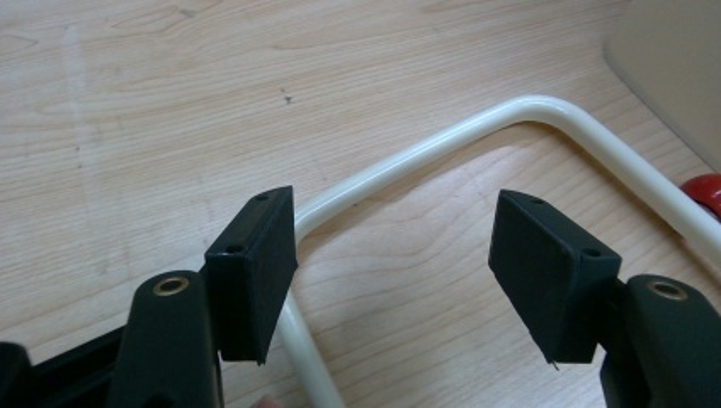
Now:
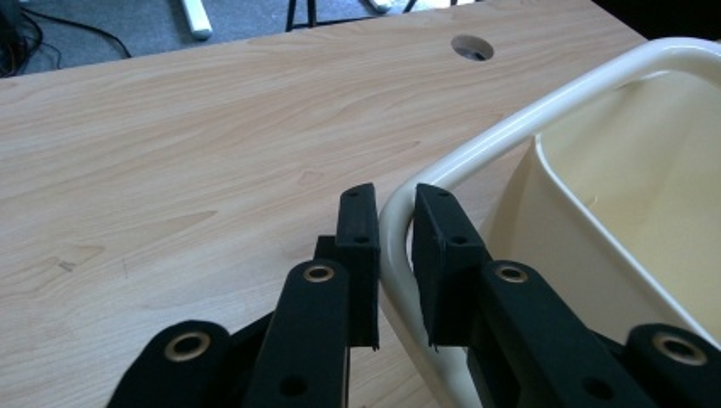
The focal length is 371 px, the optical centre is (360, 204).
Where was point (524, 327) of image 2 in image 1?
on the gripper
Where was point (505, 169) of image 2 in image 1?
out of view
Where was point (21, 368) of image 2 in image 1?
[161, 90]
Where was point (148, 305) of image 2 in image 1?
[278, 46]
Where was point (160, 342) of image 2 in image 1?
on the gripper
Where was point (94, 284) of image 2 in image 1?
[218, 28]
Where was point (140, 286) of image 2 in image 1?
[266, 31]
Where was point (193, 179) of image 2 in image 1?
out of view
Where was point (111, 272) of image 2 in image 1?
[234, 19]
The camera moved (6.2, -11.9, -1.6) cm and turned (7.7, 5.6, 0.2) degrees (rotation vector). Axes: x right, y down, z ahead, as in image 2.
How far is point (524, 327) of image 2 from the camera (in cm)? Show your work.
In image 1: it moves with the camera, so can't triangulate
Estimated depth ~ 5.8 cm
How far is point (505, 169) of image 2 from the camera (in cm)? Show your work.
In image 1: out of view, so can't triangulate
Estimated depth ~ 31.7 cm
